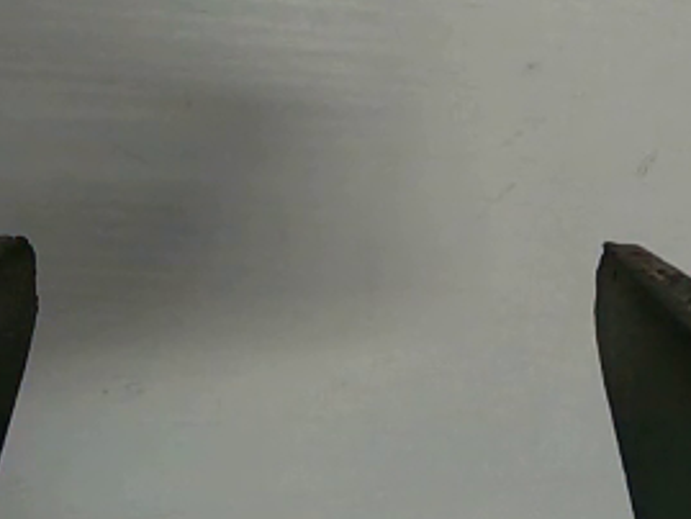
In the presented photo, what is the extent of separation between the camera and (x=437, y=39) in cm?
22.5

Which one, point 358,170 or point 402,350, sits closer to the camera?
point 358,170

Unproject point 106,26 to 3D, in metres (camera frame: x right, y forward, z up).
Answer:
(-0.048, 0.201, 0.047)

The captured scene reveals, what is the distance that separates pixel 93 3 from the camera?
0.20 metres

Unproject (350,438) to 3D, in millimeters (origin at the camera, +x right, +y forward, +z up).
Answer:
(1, 285, -49)

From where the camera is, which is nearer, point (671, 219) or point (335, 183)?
point (335, 183)

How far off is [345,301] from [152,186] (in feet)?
0.20

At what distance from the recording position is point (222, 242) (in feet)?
0.78

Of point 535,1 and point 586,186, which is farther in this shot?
point 586,186

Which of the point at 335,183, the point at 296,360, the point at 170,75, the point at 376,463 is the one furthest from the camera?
the point at 376,463

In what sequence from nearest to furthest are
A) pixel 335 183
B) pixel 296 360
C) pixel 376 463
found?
pixel 335 183
pixel 296 360
pixel 376 463

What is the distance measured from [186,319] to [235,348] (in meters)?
0.02

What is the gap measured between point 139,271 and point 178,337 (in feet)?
0.07

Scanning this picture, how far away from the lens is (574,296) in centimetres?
28.1

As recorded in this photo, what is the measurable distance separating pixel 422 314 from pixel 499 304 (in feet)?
0.07

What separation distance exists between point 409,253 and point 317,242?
0.083 ft

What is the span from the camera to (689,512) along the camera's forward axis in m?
0.11

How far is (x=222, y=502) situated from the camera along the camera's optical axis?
11.17 inches

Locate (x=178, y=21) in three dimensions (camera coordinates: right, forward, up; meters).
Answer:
(-0.034, 0.205, 0.049)

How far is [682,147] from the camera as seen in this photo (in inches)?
10.37

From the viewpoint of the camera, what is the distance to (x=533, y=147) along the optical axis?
24.9cm

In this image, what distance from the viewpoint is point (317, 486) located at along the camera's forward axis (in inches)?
11.48
